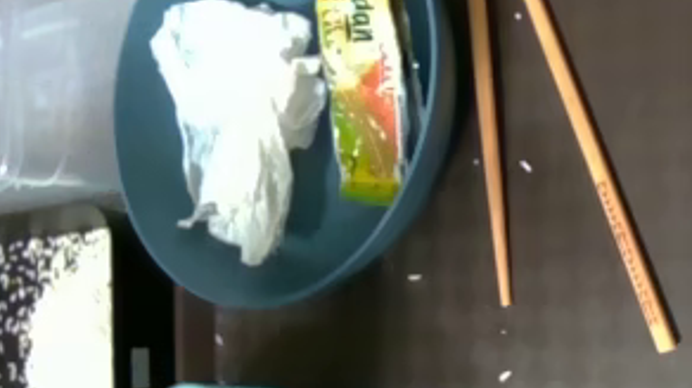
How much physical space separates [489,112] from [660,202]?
86 mm

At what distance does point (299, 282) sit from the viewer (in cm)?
37.6

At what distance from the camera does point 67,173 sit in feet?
1.373

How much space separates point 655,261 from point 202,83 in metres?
0.246

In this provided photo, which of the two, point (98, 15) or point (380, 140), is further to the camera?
point (98, 15)

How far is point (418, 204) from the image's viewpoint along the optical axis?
0.347 metres

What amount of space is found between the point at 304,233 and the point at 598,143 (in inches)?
6.20

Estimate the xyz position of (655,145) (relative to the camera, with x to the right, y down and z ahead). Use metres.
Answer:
(0.121, -0.020, 0.289)

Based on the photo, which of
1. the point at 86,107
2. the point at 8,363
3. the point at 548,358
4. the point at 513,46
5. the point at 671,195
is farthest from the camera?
the point at 8,363

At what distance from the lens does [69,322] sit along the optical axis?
0.523 metres

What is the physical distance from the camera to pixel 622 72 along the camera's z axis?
0.301m

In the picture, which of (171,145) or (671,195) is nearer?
(671,195)

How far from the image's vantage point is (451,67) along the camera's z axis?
0.332 metres

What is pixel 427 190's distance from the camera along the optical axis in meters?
0.344

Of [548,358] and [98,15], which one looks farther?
[98,15]

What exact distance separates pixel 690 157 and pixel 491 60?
10.1 cm

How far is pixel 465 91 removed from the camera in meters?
0.346

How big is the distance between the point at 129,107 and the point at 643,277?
0.280m

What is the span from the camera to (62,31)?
42.8cm

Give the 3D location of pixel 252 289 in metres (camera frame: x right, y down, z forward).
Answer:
(-0.042, 0.046, 0.379)

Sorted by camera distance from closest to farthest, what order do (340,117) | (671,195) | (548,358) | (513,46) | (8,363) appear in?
(671,195)
(548,358)
(513,46)
(340,117)
(8,363)

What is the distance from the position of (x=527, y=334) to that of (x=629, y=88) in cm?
11.1

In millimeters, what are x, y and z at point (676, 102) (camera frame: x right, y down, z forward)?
(128, -36, 285)
